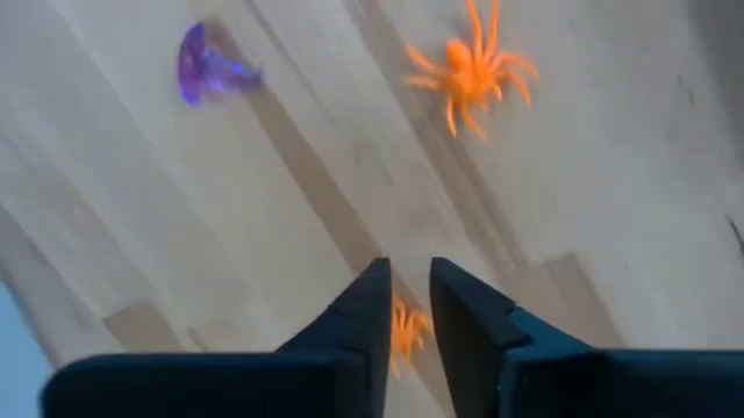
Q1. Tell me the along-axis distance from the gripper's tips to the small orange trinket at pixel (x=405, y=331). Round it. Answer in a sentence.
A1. Counting only the direction the gripper points, the small orange trinket at pixel (x=405, y=331) is ahead of the jaw tips by 2 centimetres.

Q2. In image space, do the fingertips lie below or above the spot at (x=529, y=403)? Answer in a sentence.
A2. In the photo, the fingertips are above the spot at (x=529, y=403).

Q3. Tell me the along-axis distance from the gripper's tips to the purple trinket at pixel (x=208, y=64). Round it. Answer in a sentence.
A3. Counting only the direction the gripper points, the purple trinket at pixel (x=208, y=64) is ahead of the jaw tips by 3 centimetres.

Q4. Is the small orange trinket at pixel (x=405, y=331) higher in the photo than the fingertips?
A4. No.

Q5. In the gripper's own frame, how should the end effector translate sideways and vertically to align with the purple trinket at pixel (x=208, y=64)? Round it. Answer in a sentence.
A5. It's 7 centimetres left and 6 centimetres up in the gripper's frame.

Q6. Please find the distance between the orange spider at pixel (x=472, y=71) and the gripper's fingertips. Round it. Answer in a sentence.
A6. The straight-line distance between the gripper tips and the orange spider at pixel (x=472, y=71) is 6 centimetres.

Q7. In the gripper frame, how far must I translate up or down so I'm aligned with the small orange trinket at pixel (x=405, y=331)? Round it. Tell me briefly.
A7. Move the gripper 4 centimetres down.

